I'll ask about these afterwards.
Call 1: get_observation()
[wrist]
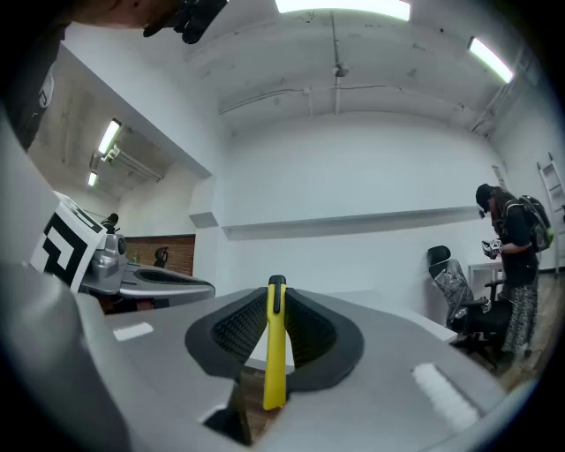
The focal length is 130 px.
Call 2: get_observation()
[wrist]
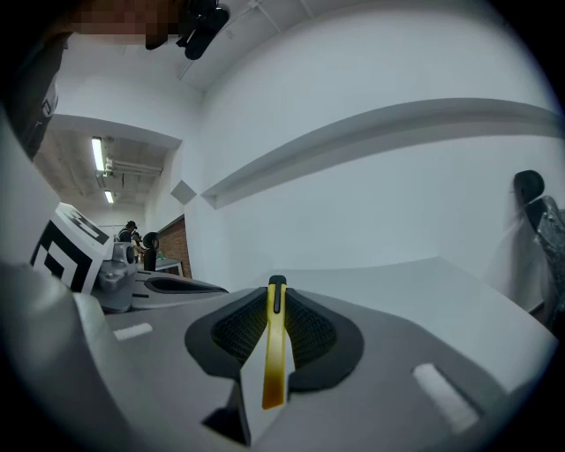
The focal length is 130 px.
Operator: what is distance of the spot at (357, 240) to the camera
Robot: 60.8 centimeters.
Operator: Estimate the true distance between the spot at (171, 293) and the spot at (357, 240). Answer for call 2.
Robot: 70.2 centimeters.
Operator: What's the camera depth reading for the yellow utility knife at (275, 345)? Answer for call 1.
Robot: 7.5 centimeters.
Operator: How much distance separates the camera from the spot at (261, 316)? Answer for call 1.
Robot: 9.1 centimeters.
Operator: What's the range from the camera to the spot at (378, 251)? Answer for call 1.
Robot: 109.9 centimeters.
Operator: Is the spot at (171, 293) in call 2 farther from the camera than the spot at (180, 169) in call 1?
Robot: No.
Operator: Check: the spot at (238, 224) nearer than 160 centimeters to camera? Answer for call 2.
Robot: Yes.
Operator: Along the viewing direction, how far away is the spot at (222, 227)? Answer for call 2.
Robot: 116.1 centimeters.
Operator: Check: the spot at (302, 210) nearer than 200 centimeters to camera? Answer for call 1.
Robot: Yes.
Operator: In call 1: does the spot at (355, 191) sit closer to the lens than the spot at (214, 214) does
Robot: Yes.
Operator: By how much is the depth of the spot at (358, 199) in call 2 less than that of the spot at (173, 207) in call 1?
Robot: 122.8 centimeters.
